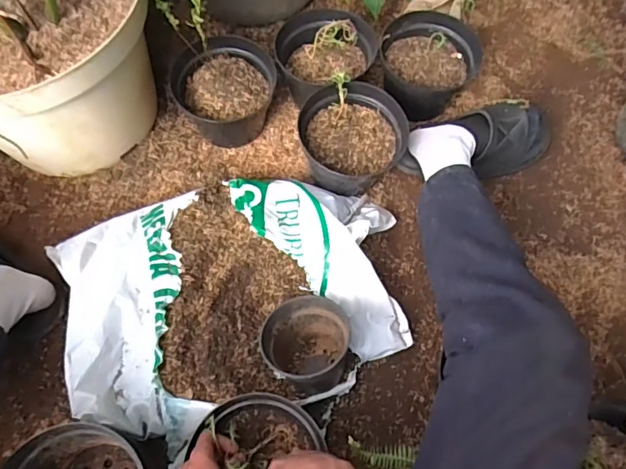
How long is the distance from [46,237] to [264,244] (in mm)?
384

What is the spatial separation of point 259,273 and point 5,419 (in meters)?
0.429

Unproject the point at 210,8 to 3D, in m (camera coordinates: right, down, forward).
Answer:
(-0.201, -0.443, 0.969)

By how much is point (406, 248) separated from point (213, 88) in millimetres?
424

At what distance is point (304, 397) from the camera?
727 mm

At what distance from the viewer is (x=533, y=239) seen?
85.4 centimetres

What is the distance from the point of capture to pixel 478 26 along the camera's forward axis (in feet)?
3.371

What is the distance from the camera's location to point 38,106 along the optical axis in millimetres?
638

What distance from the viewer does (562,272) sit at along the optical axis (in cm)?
82.6

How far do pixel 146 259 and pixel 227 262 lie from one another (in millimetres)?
124

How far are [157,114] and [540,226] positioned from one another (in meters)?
0.724

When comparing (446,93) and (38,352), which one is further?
(446,93)

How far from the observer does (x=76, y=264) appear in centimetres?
74.0

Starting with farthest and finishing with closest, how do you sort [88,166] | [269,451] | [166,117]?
[166,117] > [88,166] > [269,451]

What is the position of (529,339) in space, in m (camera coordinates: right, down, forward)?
(0.218, 0.105, 0.498)

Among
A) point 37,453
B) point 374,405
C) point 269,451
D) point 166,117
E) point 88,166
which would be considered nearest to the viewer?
point 37,453

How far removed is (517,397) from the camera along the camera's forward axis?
1.512 ft

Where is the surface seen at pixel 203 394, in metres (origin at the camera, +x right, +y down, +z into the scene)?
(-0.152, 0.222, 0.686)

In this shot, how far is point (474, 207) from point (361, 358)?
0.916 ft

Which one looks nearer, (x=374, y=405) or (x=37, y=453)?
(x=37, y=453)

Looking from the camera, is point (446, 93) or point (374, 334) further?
point (446, 93)

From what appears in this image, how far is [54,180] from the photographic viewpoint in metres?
0.872

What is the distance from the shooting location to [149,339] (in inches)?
28.21
